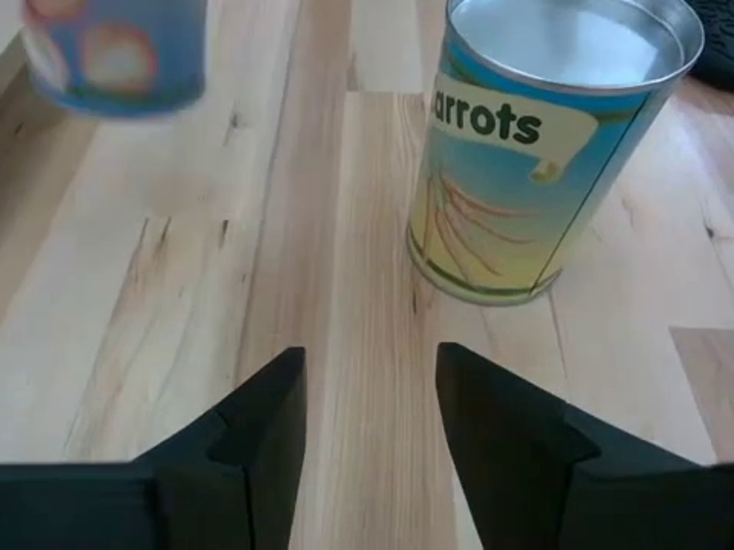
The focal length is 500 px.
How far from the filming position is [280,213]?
0.226 m

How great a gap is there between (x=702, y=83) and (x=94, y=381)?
1.143 ft

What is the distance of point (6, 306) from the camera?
190 millimetres

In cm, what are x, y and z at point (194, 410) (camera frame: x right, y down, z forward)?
(-6.1, 4.8, 17.0)

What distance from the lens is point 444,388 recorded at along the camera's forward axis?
3.95 inches

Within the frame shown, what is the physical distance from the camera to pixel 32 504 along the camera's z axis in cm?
3.3

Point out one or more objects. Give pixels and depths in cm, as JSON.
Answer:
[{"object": "blurred blue can", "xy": [116, 54], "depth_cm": 16.3}]

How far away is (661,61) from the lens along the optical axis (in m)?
0.138

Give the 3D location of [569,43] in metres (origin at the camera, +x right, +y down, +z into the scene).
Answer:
(0.055, -0.063, 0.140)

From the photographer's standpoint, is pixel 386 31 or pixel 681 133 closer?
pixel 681 133

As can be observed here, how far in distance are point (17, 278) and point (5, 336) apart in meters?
0.029

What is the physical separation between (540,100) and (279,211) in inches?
5.09

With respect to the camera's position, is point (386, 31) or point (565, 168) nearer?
point (565, 168)

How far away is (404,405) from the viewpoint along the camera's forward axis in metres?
0.176

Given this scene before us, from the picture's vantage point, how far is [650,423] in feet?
0.584

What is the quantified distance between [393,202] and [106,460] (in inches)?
6.23

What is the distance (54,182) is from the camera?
232 mm

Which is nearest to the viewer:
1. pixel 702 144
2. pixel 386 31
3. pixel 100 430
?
pixel 100 430
